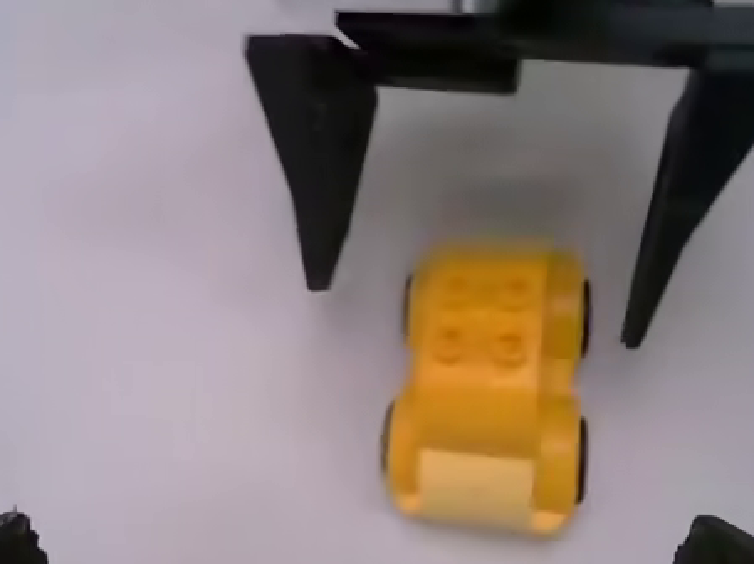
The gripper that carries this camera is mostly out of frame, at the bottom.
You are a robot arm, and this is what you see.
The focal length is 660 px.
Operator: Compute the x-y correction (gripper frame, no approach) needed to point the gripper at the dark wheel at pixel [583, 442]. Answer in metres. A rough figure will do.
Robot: In the end effector's frame, pointing the fingers straight at the dark wheel at pixel [583, 442] calls for a shift of 0.07m to the right and 0.05m down.
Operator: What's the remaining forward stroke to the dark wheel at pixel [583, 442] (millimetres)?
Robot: The approach-axis offset between the TCP and the dark wheel at pixel [583, 442] is 88mm.
